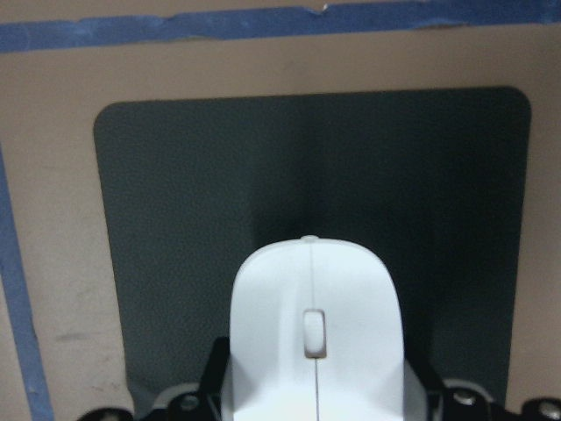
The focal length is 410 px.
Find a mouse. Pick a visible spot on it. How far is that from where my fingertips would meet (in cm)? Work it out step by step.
Where the fingertips would meet: pixel (312, 357), depth ~ 16.0 cm
Mouse: pixel (316, 331), depth ~ 13.6 cm
Forward = object depth - fingertip depth = 13.6 - 16.0 = -2.4 cm
Right of the fingertips ~ 0.0 cm
Down from the fingertips ~ -1.7 cm
Distance = sqrt(forward**2 + right**2 + down**2) = sqrt((-2.4)**2 + 0.0**2 + (-1.7)**2) = 2.9 cm
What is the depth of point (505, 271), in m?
0.17
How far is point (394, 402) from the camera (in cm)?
13.5
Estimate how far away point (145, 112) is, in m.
0.15
